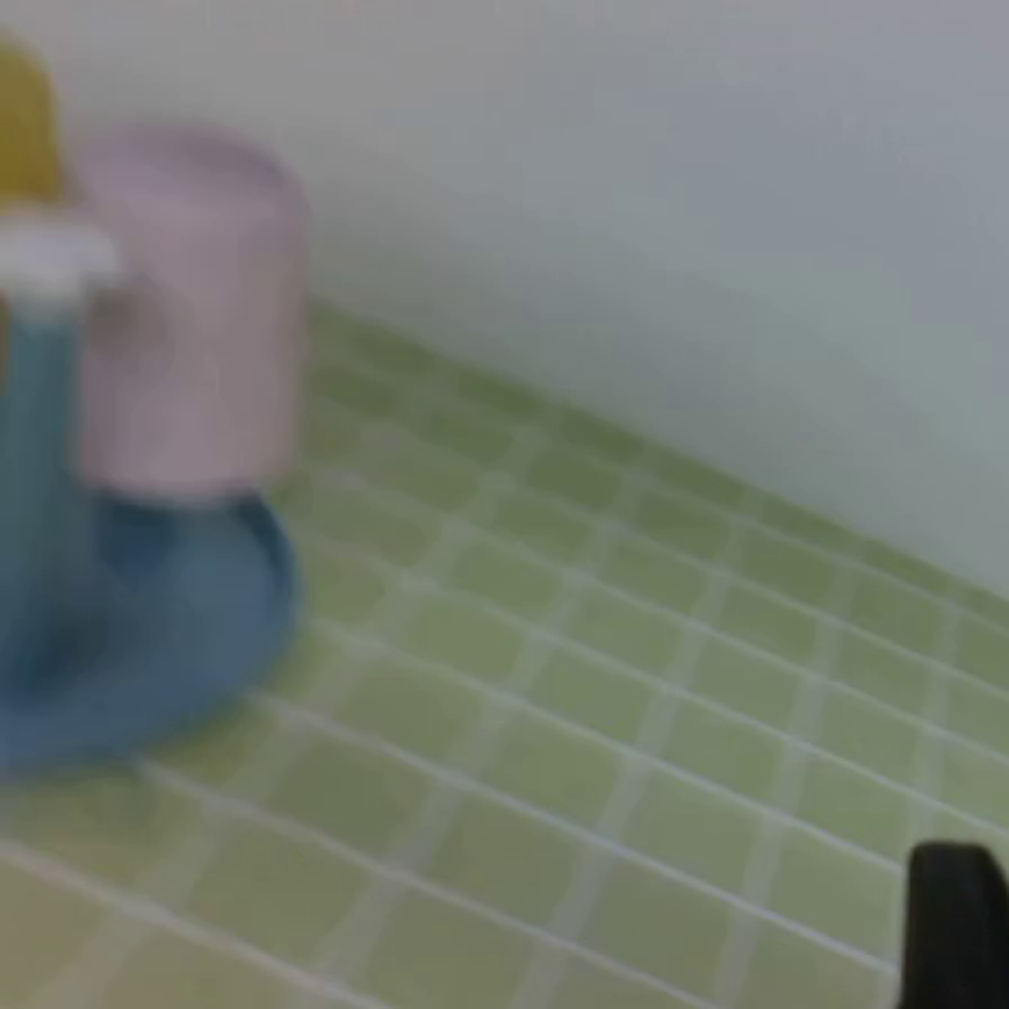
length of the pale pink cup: 9.9 centimetres
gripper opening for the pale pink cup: 5.4 centimetres
